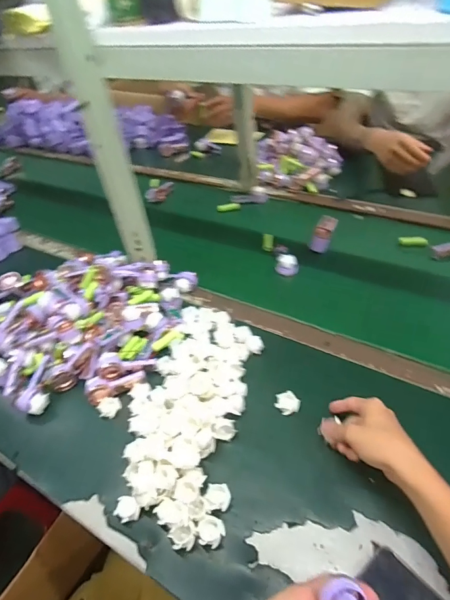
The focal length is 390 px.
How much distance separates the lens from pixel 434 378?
0.604 m

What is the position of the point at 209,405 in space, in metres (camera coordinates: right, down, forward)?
(-0.023, 0.154, 0.571)

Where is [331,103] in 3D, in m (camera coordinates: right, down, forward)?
(0.376, -0.694, 1.387)

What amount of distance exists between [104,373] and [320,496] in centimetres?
36.7

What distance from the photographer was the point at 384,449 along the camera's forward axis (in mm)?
439

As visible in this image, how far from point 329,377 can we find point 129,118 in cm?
123.0

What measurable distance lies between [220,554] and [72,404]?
364 mm

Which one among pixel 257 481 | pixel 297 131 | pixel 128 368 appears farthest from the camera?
pixel 297 131

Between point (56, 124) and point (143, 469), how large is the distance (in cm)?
151.4

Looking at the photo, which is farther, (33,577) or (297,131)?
(297,131)

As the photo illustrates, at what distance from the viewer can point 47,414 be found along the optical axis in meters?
0.671

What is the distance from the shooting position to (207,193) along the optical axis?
114.7 centimetres

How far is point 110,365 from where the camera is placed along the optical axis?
0.630 meters

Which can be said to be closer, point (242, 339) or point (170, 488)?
point (170, 488)

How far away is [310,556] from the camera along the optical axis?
0.455 m

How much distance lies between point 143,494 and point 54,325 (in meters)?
0.357

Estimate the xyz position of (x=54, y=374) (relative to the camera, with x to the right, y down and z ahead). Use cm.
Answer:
(-28.5, 12.5, 65.4)

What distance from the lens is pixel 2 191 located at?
125.4 centimetres

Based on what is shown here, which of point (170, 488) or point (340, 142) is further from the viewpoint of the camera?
point (340, 142)

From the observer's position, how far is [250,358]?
65.5cm

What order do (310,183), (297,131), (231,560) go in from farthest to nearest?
(297,131) → (310,183) → (231,560)

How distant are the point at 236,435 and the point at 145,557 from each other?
186 millimetres

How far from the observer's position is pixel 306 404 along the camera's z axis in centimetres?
58.9
